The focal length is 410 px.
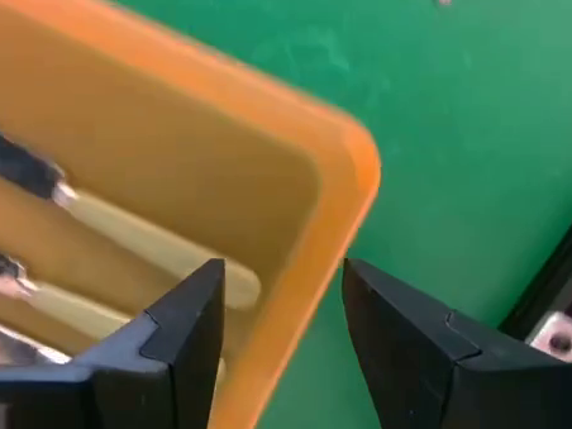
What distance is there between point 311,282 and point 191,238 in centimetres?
6.1

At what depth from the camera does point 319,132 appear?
194 mm

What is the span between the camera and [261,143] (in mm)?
193

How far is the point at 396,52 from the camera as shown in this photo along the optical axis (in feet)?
0.66

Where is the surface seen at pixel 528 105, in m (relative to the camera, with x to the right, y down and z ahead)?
(0.115, -0.052, 0.205)

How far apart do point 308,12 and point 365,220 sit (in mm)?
103

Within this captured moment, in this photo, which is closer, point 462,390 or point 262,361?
point 462,390

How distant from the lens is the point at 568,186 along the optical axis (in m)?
0.21

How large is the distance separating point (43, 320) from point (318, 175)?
6.02 inches

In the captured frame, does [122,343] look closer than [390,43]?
Yes

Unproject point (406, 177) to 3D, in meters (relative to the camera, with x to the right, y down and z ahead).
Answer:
(0.057, -0.018, 0.203)

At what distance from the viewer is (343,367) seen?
20.3cm

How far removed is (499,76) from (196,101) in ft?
0.47

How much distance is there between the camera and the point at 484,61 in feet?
0.66

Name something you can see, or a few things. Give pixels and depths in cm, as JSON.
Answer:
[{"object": "amber tray", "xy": [339, 162], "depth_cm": 19.5}]

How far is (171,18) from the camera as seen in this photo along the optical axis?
195 millimetres

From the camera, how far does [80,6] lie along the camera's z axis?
0.19 metres
